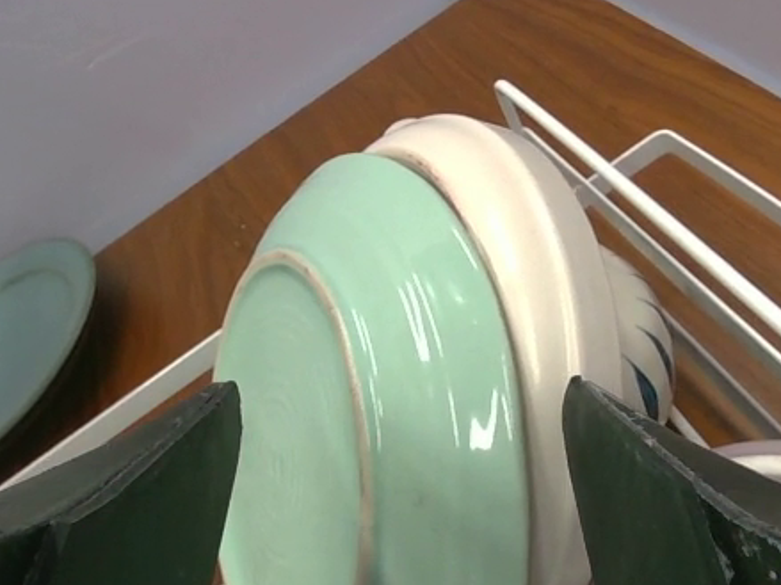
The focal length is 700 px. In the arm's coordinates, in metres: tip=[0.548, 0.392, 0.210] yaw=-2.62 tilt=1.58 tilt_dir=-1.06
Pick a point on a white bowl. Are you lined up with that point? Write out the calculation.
White bowl: at (527, 224)
Going straight down, the gripper lands at: (425, 427)
Error right in the image ~ 0.032 m
Error up in the image ~ 0.042 m
Image right, in the arm's axes = (cos(yaw), sin(yaw)) = (cos(-2.62), sin(-2.62)) = (-0.867, -0.498)
Image up, in the arm's axes = (-sin(yaw), cos(yaw)) = (0.498, -0.867)
Move = error right * image right + error up * image up = 0.032 * (-0.867, -0.498) + 0.042 * (0.498, -0.867) = (-0.007, -0.052) m
New position = tip + move = (0.548, 0.392) + (-0.007, -0.052) = (0.541, 0.340) m
Distance to move = sqrt((-0.007)**2 + (-0.052)**2) = 0.052 m
Lined up (within 0.02 m)? 0.052 >= 0.02, so no
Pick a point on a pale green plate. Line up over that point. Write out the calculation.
Pale green plate: at (378, 544)
Going straight down, the gripper lands at: (425, 427)
Error right in the image ~ -0.019 m
Error up in the image ~ -0.018 m
Image right, in the arm's axes = (cos(yaw), sin(yaw)) = (cos(-2.62), sin(-2.62)) = (-0.867, -0.498)
Image up, in the arm's axes = (-sin(yaw), cos(yaw)) = (0.498, -0.867)
Move = error right * image right + error up * image up = -0.019 * (-0.867, -0.498) + (-0.018) * (0.498, -0.867) = (0.008, 0.025) m
New position = tip + move = (0.548, 0.392) + (0.008, 0.025) = (0.556, 0.417) m
Distance to move = sqrt(0.008**2 + 0.025**2) = 0.026 m
Lined up to begin with (within 0.02 m)? 0.026 >= 0.02, so no
